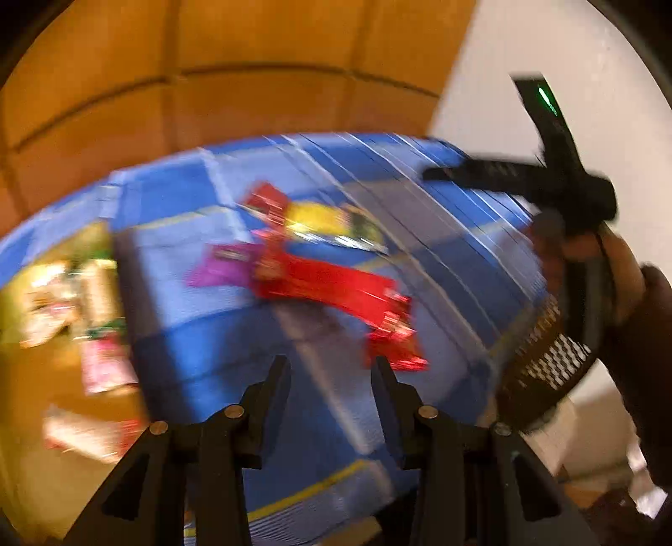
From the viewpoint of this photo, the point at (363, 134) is 58.3 cm away.
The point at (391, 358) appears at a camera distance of 20.8 cm.
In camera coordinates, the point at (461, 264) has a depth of 32.6 cm.
